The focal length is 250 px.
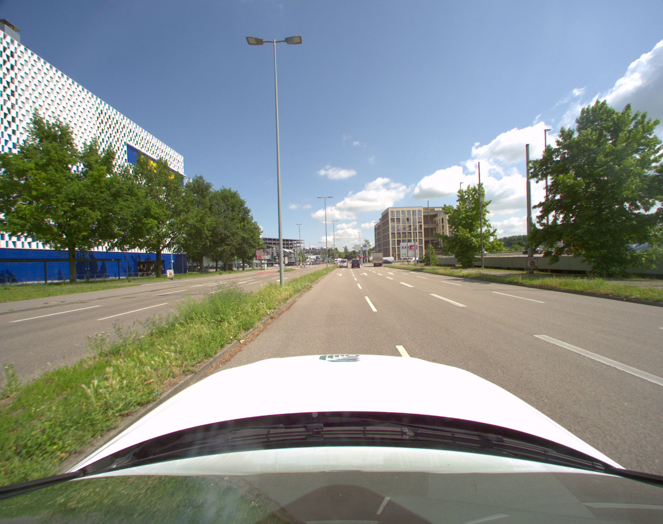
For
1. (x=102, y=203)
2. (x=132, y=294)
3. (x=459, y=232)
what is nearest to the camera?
(x=132, y=294)

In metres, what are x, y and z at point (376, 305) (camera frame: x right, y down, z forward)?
(1.38, 1.51, 8.46)

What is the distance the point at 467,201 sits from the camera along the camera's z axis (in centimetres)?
3122

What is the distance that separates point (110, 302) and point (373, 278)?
1696 centimetres

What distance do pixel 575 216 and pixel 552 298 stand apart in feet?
35.0

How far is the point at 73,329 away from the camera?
634 cm

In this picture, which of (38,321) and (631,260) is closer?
(38,321)

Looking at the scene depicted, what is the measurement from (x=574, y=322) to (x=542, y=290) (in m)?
6.85

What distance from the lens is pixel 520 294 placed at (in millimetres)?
10395

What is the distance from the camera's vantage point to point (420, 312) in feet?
23.8

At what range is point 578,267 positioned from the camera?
22.0 m

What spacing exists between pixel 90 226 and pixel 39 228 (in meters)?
2.91

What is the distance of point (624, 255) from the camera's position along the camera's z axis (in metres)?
13.8

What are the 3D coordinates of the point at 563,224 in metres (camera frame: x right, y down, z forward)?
(14.82, -2.29, 16.15)

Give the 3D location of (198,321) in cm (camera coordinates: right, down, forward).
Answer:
(-318, 138, 573)

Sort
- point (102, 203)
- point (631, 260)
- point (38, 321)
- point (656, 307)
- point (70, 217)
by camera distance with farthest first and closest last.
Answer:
point (102, 203)
point (70, 217)
point (631, 260)
point (38, 321)
point (656, 307)

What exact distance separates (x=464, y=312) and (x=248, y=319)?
5.86 meters

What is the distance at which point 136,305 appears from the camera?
406 inches

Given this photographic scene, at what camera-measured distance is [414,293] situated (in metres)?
11.4

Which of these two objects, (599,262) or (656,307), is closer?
(656,307)

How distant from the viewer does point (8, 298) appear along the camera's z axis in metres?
13.8

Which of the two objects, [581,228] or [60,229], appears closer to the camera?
[581,228]

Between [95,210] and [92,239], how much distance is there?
9.94ft
